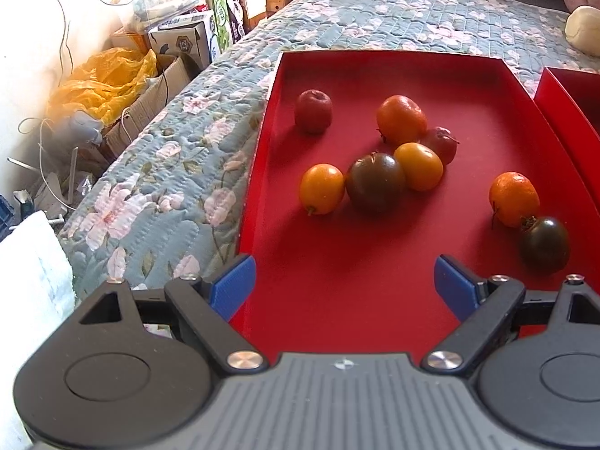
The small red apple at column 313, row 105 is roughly 3.1cm across.
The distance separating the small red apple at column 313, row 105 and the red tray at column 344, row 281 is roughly 14.3cm.
